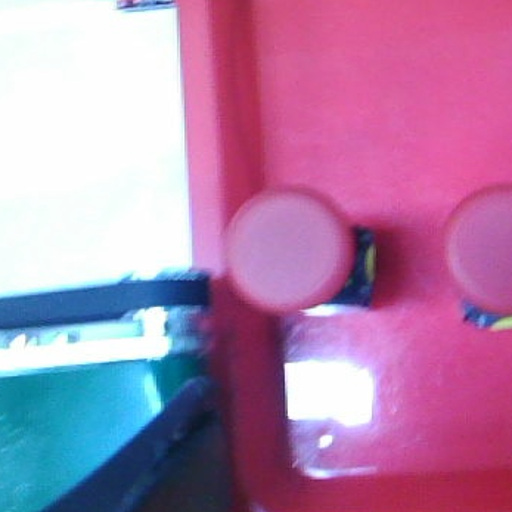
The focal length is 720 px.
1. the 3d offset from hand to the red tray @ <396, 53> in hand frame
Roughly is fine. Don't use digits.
One centimetre right / three centimetres up / twenty-one centimetres forward.
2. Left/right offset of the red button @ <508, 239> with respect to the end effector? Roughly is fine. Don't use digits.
Four centimetres right.
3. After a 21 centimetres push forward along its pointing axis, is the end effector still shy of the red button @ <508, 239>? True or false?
False.
